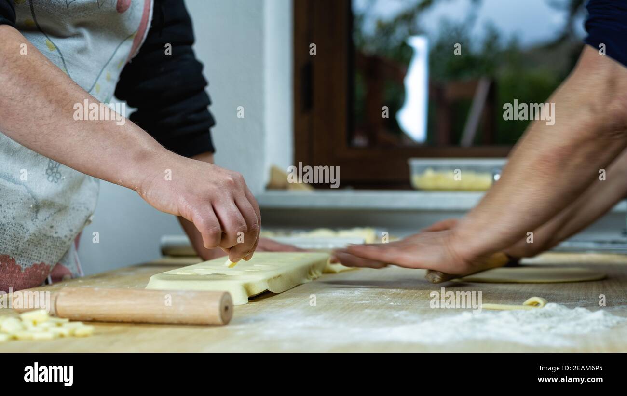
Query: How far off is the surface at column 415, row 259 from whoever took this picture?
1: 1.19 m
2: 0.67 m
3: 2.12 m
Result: 1
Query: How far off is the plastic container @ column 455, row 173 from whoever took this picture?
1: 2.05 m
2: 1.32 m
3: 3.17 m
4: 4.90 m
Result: 1
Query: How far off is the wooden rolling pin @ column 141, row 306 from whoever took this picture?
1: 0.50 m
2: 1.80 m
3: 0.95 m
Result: 3
